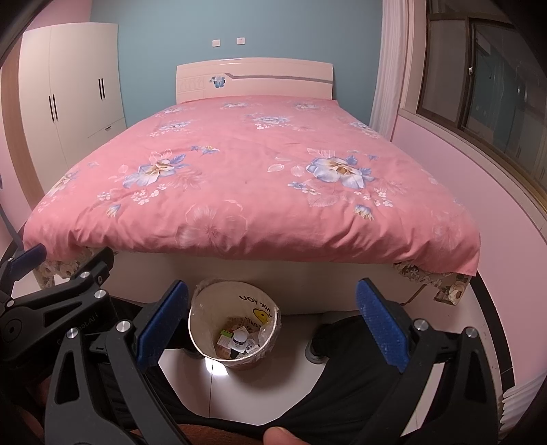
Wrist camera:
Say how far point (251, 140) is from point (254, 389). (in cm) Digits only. 95.2
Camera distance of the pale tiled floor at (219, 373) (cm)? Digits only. 60.5
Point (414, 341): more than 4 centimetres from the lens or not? yes
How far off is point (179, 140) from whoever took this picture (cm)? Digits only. 80.6
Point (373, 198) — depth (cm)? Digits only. 49.4
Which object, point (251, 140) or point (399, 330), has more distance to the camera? point (251, 140)
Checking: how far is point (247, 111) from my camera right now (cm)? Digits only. 134.7
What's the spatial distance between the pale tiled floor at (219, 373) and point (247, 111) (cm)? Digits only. 154.8
